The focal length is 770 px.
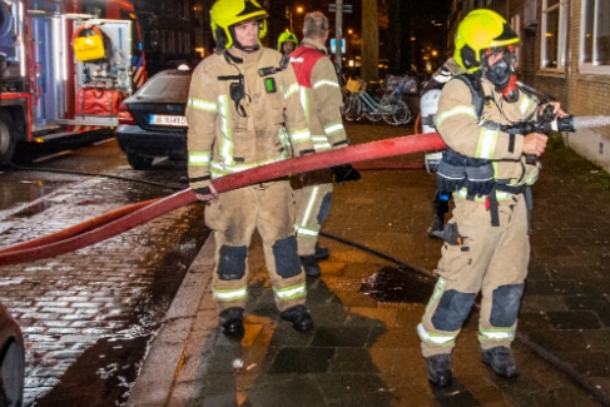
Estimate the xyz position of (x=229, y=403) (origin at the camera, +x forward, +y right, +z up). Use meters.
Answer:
(3.84, -0.35, -0.97)

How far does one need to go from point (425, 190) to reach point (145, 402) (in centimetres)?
599

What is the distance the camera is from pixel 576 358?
4.13m

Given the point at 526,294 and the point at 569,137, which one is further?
the point at 569,137

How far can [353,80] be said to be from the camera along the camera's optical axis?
2061 cm

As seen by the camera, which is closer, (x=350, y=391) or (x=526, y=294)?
(x=350, y=391)

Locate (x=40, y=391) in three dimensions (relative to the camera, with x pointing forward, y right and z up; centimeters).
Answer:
(426, -136, -98)

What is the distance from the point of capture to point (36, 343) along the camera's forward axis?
4.90 m

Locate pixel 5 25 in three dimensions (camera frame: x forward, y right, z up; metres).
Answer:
(11.74, -4.31, 2.60)

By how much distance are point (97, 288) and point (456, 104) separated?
138 inches

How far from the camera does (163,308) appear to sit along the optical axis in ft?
18.3

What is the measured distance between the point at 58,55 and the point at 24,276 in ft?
26.0

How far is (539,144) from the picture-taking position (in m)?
3.37

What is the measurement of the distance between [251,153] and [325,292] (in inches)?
54.4

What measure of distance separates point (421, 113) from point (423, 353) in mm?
2504

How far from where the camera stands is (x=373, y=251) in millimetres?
6542

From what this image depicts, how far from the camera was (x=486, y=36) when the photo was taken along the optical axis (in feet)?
11.6

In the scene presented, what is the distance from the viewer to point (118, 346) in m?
4.88

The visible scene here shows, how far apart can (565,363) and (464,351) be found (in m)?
0.59

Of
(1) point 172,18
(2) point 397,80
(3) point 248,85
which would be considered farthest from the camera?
(1) point 172,18

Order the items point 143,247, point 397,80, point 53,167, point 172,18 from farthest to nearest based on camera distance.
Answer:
point 172,18 > point 397,80 > point 53,167 > point 143,247

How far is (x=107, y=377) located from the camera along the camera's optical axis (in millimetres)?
4415

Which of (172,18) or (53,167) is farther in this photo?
(172,18)
